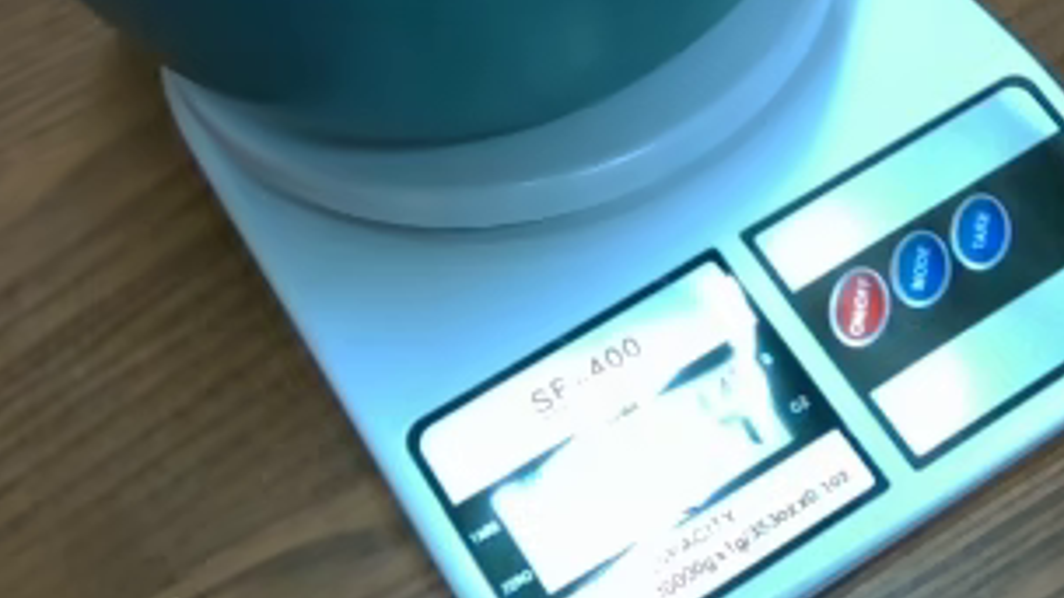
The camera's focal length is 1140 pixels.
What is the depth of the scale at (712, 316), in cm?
22.5
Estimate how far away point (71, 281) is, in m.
0.25
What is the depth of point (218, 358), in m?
0.24
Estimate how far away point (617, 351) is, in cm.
20.7
